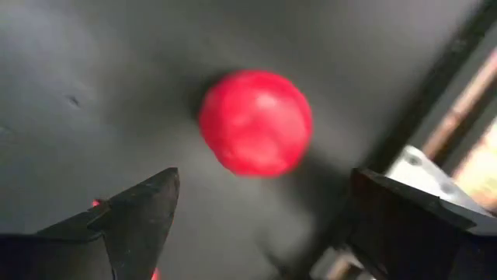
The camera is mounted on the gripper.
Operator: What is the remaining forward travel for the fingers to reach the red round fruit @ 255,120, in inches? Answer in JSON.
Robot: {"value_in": 1.7}
